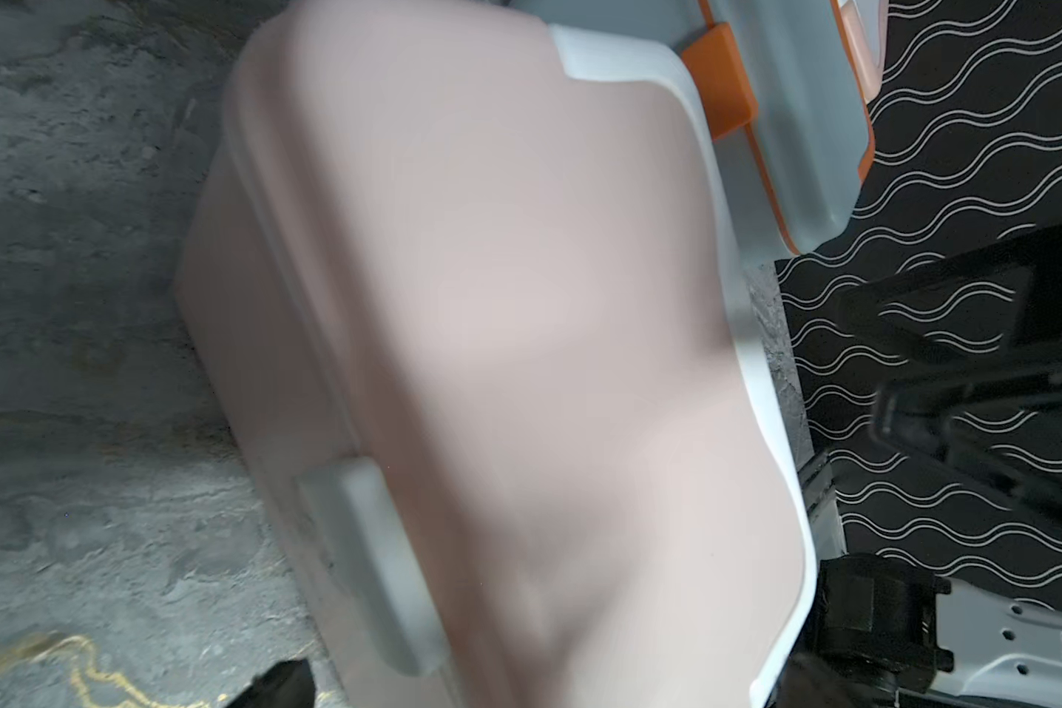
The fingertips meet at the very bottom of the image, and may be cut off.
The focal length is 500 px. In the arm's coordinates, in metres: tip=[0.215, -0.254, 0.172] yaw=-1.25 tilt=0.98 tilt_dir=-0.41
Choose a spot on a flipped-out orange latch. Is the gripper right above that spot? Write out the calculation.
Flipped-out orange latch: pixel (713, 57)
Where the gripper would land: (476, 666)
Error right in the picture ~ 0.140 m
Error up in the picture ~ 0.246 m
Picture right, in the arm's axes = (cos(yaw), sin(yaw)) = (cos(-1.25), sin(-1.25)) = (0.315, -0.949)
Picture up, in the arm's axes = (-sin(yaw), cos(yaw)) = (0.949, 0.315)
Move = error right * picture right + error up * picture up = 0.140 * (0.315, -0.949) + 0.246 * (0.949, 0.315) = (0.278, -0.055) m
New position = tip + move = (0.215, -0.254) + (0.278, -0.055) = (0.493, -0.309) m
Distance to move = sqrt(0.278**2 + (-0.055)**2) = 0.283 m
Lined up (within 0.02 m)? 0.283 >= 0.02, so no
